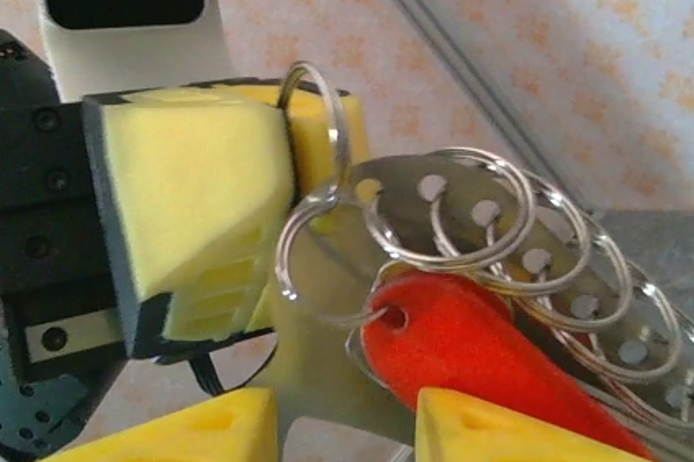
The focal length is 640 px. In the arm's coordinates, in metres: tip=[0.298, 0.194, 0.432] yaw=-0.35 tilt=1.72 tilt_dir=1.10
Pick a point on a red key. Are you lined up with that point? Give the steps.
Red key: at (472, 356)
Going straight down, the gripper lands at: (363, 432)
Gap right in the image ~ 0.021 m
Gap up in the image ~ -0.005 m, ignoring height (the point only appears above the landing spot because of the viewpoint)
Image right, in the arm's axes = (cos(yaw), sin(yaw)) = (cos(-0.35), sin(-0.35)) = (0.939, -0.343)
Image up, in the arm's axes = (-sin(yaw), cos(yaw)) = (0.343, 0.939)
Move = gap right * image right + gap up * image up = 0.021 * (0.939, -0.343) + (-0.005) * (0.343, 0.939) = (0.018, -0.012) m
New position = tip + move = (0.298, 0.194) + (0.018, -0.012) = (0.316, 0.182) m
Length of the move = sqrt(0.018**2 + (-0.012)**2) = 0.022 m
Lined up (within 0.02 m)? 0.022 >= 0.02, so no
